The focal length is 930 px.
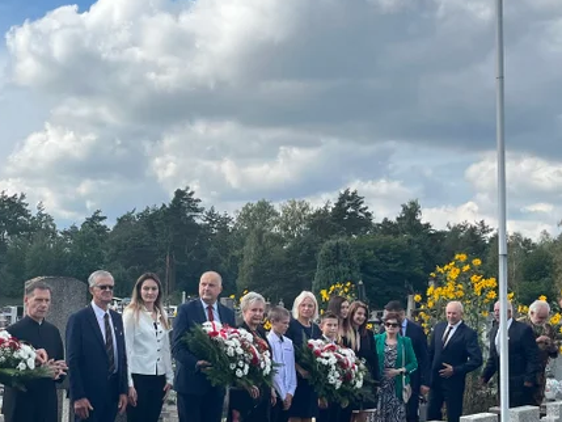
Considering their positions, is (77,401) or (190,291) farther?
(190,291)

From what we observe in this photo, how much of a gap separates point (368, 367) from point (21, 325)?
4.21 meters

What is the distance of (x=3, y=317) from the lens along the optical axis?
21.4 m

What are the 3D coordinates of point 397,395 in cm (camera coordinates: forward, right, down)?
(1075, 129, 208)

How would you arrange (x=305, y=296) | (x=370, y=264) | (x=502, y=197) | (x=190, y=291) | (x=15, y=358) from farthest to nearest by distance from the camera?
(x=190, y=291) → (x=370, y=264) → (x=305, y=296) → (x=502, y=197) → (x=15, y=358)

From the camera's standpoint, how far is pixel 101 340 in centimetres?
731

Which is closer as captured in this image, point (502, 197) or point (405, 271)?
point (502, 197)

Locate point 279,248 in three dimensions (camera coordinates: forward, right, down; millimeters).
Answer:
(72305, -180, 2903)

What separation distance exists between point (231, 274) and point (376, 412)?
6622 cm

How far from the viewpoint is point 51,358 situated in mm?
7110

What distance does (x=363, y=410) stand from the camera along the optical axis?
10.1 m

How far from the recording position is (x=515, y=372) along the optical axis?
35.4ft

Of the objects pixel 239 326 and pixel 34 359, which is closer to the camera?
pixel 34 359

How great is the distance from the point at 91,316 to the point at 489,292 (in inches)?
357

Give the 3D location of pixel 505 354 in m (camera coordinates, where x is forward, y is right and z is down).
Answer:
(7.55, 1.72, 1.12)

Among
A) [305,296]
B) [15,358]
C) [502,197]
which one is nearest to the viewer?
[15,358]

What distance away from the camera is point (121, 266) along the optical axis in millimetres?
66850

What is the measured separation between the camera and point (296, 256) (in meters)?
71.6

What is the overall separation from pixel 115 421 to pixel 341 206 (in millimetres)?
67448

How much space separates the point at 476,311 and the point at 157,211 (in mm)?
56642

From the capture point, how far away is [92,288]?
7.42 metres

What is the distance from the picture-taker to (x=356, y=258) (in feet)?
193

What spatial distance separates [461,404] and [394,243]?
5259cm
